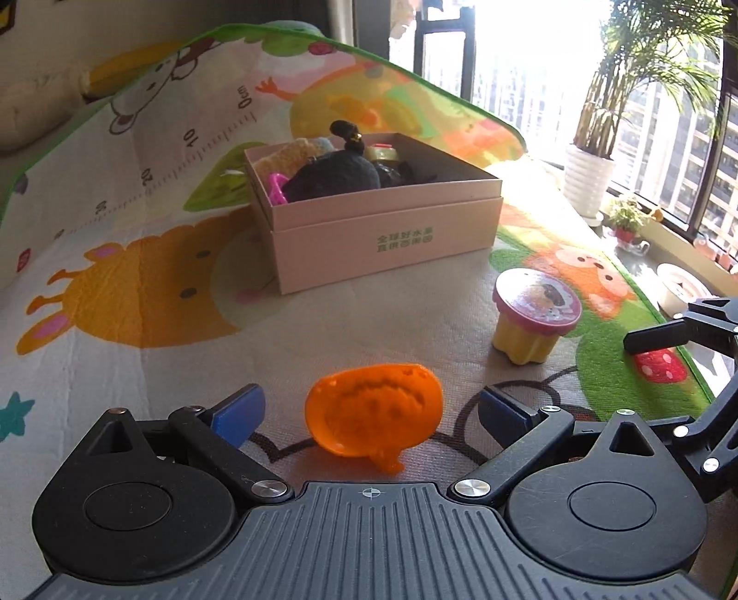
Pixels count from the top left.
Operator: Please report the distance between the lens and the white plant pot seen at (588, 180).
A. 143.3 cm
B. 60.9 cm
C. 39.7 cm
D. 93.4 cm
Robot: A. 143.3 cm
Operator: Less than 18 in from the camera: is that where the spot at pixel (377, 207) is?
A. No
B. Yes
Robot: B. Yes
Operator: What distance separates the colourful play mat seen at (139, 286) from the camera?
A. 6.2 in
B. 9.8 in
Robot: B. 9.8 in
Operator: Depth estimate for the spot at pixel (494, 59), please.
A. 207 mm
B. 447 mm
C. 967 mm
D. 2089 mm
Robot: D. 2089 mm
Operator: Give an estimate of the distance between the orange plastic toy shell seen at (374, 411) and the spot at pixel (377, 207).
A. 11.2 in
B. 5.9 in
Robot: B. 5.9 in
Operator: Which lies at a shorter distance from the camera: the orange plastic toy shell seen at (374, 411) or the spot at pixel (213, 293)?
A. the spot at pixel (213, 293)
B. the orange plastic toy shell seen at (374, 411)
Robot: B. the orange plastic toy shell seen at (374, 411)
